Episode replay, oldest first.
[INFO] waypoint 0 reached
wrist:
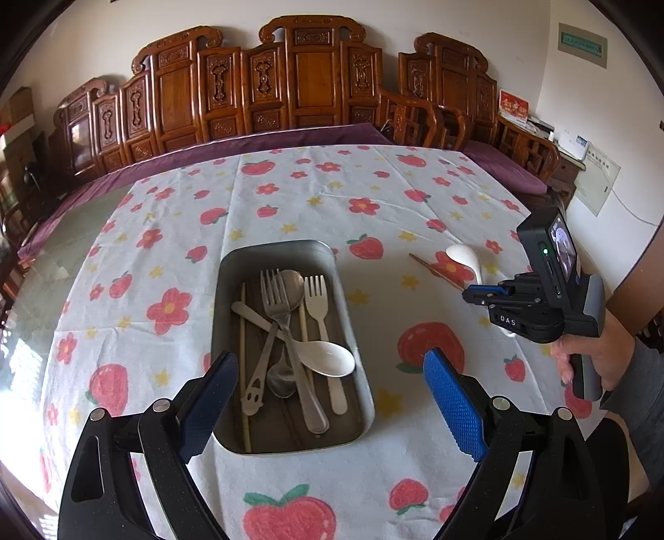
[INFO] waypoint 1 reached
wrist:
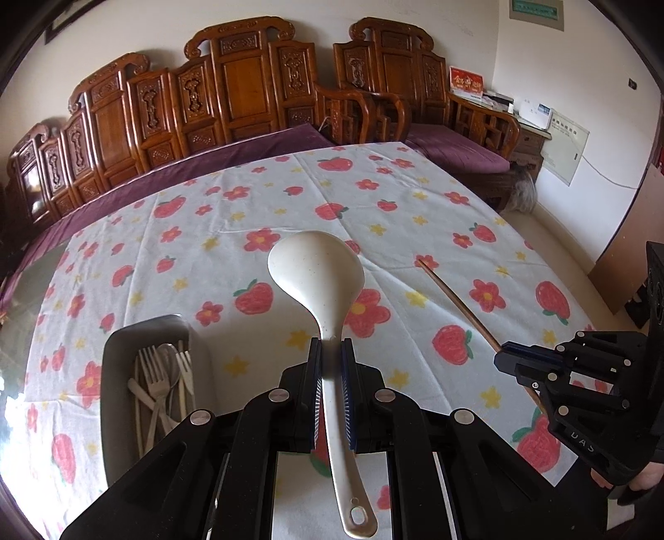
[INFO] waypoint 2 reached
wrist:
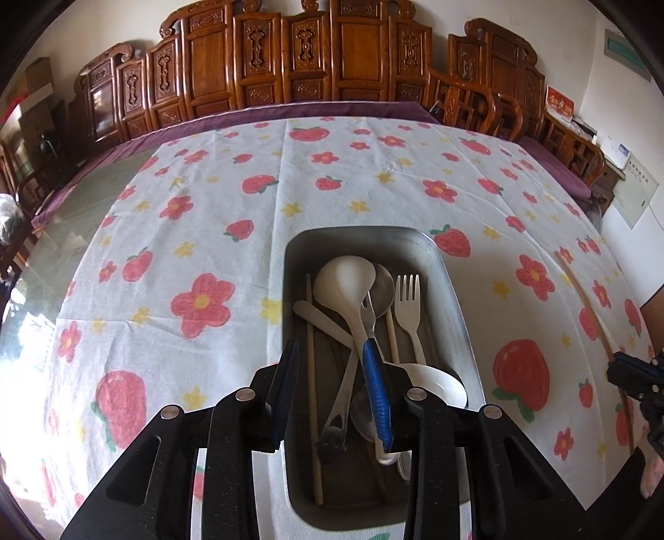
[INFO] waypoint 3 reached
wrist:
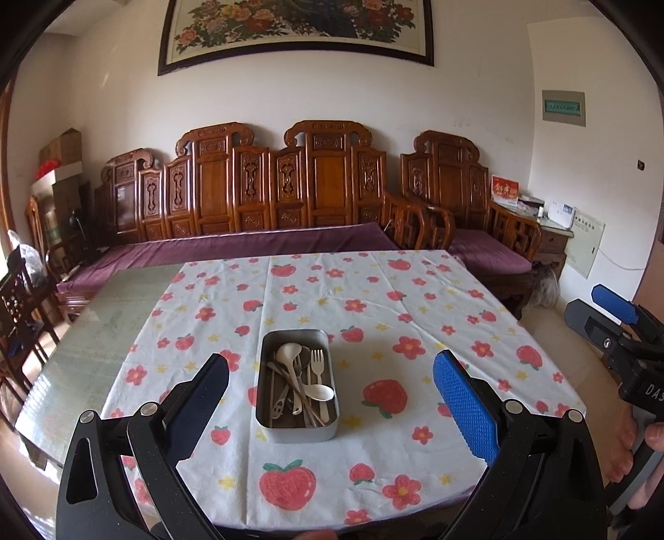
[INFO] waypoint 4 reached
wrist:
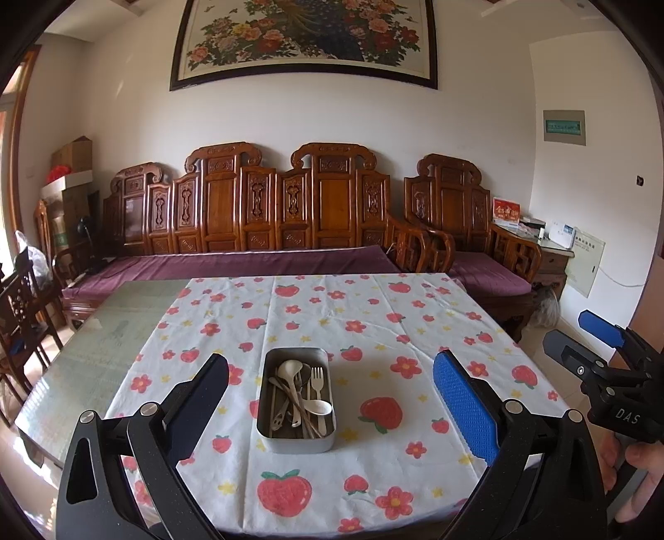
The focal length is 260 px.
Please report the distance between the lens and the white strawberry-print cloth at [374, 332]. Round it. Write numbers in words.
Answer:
sixty-four centimetres
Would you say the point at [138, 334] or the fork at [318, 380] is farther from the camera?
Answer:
the point at [138, 334]
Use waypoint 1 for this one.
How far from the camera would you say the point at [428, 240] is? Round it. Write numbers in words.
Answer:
thirty-seven centimetres
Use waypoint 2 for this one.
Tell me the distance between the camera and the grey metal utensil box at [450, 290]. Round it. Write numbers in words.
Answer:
seventeen centimetres
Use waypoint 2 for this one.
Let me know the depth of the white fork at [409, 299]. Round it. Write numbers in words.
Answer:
twenty-one centimetres
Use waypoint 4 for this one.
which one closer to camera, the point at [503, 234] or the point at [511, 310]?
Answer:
the point at [511, 310]
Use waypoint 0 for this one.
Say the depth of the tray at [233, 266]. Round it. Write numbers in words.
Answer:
twenty-seven centimetres
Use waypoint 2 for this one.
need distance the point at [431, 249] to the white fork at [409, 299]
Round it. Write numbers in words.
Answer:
five centimetres
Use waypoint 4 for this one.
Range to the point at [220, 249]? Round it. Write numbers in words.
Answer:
one hundred forty-nine centimetres
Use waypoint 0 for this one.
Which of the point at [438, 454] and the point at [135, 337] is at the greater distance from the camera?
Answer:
the point at [135, 337]
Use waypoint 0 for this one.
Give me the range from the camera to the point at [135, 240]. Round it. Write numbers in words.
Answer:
thirty-seven centimetres
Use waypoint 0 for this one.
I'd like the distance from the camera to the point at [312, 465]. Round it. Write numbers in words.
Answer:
eighteen centimetres
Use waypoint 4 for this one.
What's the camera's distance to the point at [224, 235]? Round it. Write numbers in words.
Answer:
one hundred forty-seven centimetres
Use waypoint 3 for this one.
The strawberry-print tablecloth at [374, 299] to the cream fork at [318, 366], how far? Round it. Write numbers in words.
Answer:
twenty-seven centimetres
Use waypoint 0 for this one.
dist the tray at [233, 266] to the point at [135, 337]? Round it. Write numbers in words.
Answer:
sixteen centimetres
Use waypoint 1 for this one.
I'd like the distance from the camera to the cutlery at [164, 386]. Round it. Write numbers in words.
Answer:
twenty-one centimetres
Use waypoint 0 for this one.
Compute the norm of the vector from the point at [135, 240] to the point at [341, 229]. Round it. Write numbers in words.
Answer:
thirty-eight centimetres
